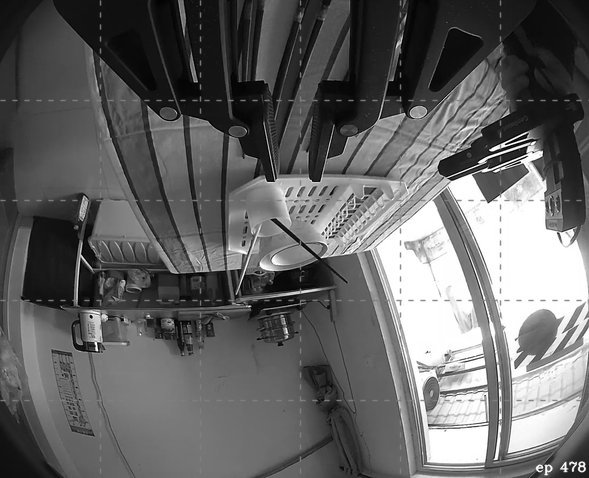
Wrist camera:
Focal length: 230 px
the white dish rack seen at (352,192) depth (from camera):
42 centimetres.
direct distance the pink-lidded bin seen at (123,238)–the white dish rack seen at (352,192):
126 centimetres.
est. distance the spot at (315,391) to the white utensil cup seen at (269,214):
185 centimetres.
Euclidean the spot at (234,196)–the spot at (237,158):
7 centimetres.
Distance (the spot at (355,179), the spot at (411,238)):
343 centimetres.
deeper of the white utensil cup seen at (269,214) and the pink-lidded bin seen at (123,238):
The pink-lidded bin.
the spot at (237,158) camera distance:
31 centimetres.
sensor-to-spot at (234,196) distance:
35 centimetres.
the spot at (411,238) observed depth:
334 centimetres.
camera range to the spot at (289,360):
164 centimetres.
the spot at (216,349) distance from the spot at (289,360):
60 centimetres.
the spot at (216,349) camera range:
144 centimetres.
